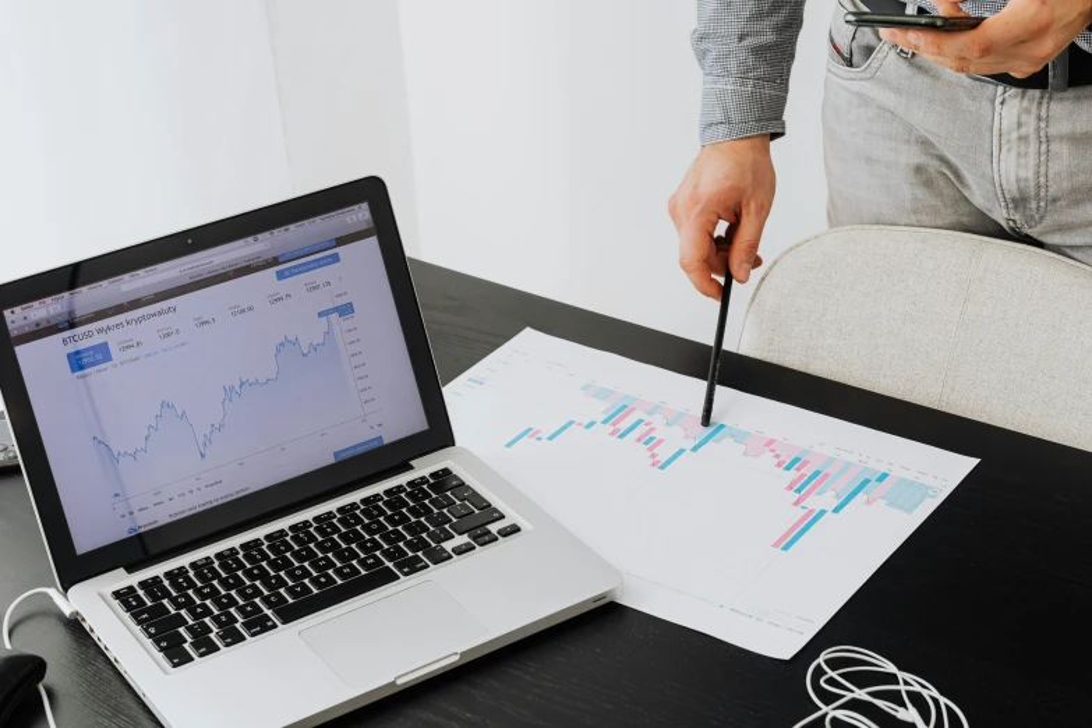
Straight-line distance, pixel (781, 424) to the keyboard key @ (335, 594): 41 cm.
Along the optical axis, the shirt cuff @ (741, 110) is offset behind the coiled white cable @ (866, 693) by 48 cm.
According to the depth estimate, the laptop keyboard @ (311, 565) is 137 cm from the camera.
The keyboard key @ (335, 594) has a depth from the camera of 134 cm.
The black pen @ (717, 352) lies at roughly 157 cm from the camera.
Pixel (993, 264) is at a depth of 164 cm.
